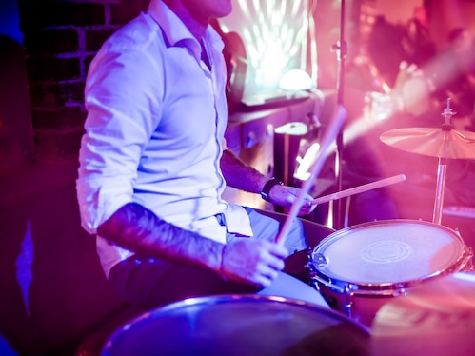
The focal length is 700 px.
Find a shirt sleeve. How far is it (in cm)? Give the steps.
Position in the image: (116, 128)
Edges: (93, 231), (133, 49)
Apparent size = √((133 − 93)² + (231 − 49)²) = 186 px
True size ≈ 34.3 cm
Depth = focal length × true size / apparent size = 700 × 34.3 / 186 = 129.1 cm
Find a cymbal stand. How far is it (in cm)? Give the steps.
Position in the image: (442, 166)
Edges: (436, 223), (449, 98)
Apparent size = √((449 − 436)² + (223 − 98)²) = 126 px
True size ≈ 33.0 cm
Depth = focal length × true size / apparent size = 700 × 33.0 / 126 = 183.3 cm
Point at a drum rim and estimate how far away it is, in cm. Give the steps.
Position in the image: (201, 302)
Edges: (104, 344), (368, 328)
Apparent size = √((368 − 104)² + (344 − 328)²) = 264 px
True size ≈ 41.2 cm
Depth = focal length × true size / apparent size = 700 × 41.2 / 264 = 109.2 cm
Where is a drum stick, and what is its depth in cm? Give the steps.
Position in the image: (314, 169)
Edges: (279, 243), (343, 107)
Apparent size = √((343 − 279)² + (243 − 107)²) = 150 px
True size ≈ 29.7 cm
Depth = focal length × true size / apparent size = 700 × 29.7 / 150 = 138.6 cm
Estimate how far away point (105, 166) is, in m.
1.266
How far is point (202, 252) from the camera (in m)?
1.294
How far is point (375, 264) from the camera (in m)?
1.463
